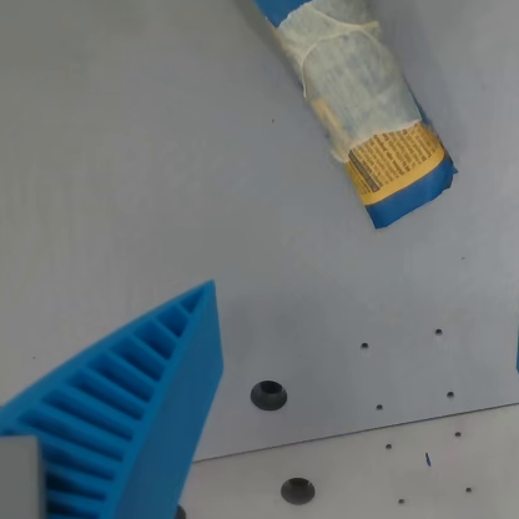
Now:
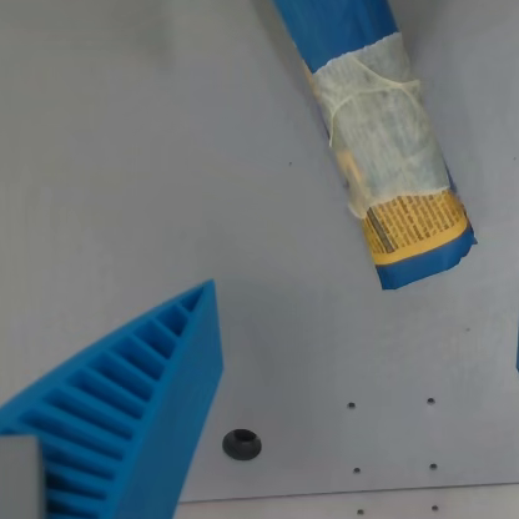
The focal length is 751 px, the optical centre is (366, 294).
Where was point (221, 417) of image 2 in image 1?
[245, 371]
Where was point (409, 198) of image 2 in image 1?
[385, 136]
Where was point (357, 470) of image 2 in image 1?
[379, 407]
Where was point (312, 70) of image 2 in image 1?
[275, 25]
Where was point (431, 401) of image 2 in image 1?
[438, 332]
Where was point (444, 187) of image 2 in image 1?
[416, 120]
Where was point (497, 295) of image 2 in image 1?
[485, 220]
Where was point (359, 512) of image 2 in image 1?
[388, 446]
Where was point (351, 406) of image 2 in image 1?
[363, 346]
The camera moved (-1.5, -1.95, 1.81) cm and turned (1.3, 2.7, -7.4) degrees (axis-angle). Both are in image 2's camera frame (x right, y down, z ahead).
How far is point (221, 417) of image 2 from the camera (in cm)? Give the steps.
Match in image 1: (245, 371)
Lens distortion: small
Corrected for the turn = (245, 371) rotated by (-1.3, -2.7, 7.4) degrees = (198, 370)
Disparity in y = 370 − 417 = -47 px
Pixels from centre = 370 − 294 = 76 px
Depth = (focal length × move down − pixels from centre × move ahead) / disparity = (751 × (-1.95) − 76 × 1.81) / (-47) = (-1464.45 − 137.56) / (-47) = -1602.01 / (-47) = 34.1 cm
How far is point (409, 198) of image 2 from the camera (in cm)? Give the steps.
Match in image 1: (385, 136)
Lens distortion: small
Corrected for the turn = (385, 136) rotated by (-1.3, -2.7, 7.4) degrees = (369, 155)
Disparity in y = 155 − 198 = -43 px
Pixels from centre = 155 − 294 = -139 px
Depth = (focal length × move down − pixels from centre × move ahead) / disparity = (751 × (-1.95) − (-139) × 1.81) / (-43) = (-1464.45 − (-251.59)) / (-43) = -1212.86 / (-43) = 28.2 cm
